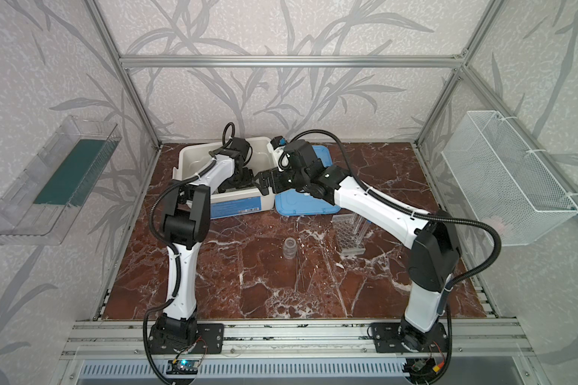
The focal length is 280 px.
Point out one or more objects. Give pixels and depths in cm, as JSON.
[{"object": "clear test tube rack", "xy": [351, 230], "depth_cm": 93.8}, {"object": "small glass jar", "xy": [289, 248], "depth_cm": 84.8}]
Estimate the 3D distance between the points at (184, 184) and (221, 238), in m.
0.39
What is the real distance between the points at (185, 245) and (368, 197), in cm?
40.2
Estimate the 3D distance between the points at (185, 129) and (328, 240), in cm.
77.3
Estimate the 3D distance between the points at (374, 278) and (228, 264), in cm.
46.2
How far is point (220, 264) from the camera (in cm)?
89.3
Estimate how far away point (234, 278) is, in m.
0.86
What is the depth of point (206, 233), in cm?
62.8
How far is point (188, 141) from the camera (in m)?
1.26
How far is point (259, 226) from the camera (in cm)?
97.4
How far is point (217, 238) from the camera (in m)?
0.95
